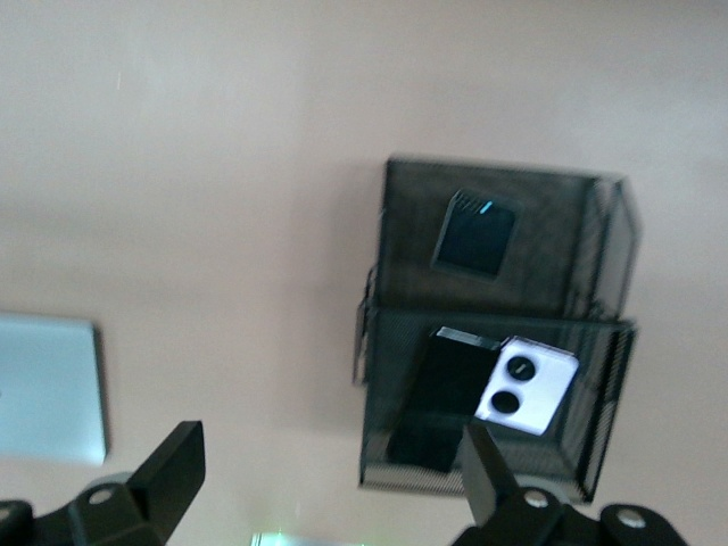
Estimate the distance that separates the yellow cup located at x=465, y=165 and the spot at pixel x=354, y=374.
The camera can't see the yellow cup from here.

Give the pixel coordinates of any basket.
x=499, y=171

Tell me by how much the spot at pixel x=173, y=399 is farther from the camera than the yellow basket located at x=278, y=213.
I can't answer that: there isn't a yellow basket in the photo.

